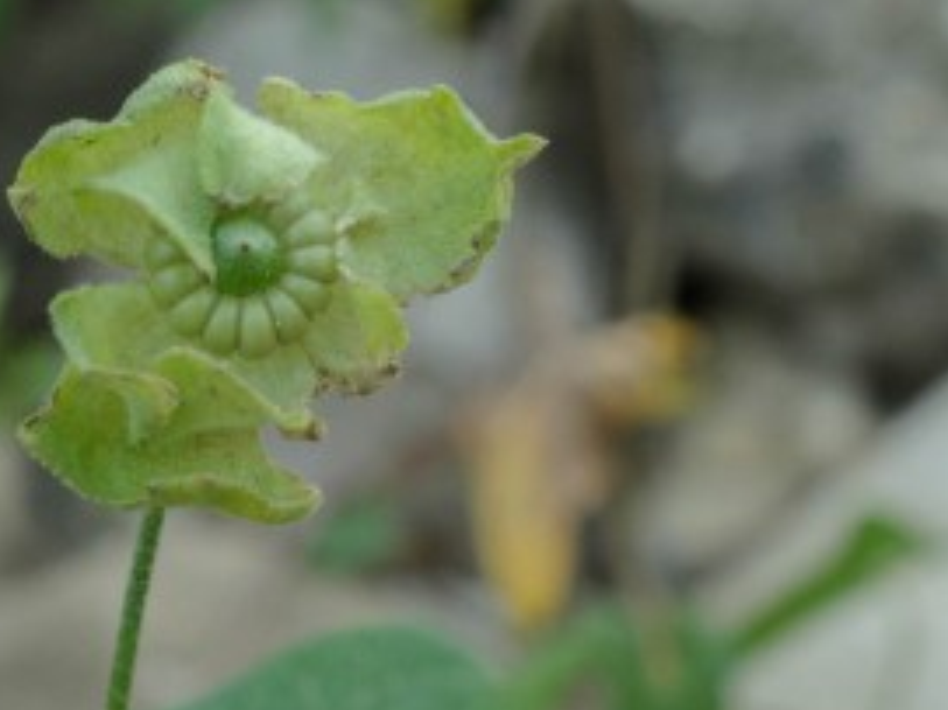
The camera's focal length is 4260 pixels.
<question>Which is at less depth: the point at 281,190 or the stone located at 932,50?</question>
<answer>point at 281,190</answer>
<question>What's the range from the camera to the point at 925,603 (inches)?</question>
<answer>15.6</answer>
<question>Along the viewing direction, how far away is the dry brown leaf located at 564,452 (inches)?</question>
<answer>16.1</answer>
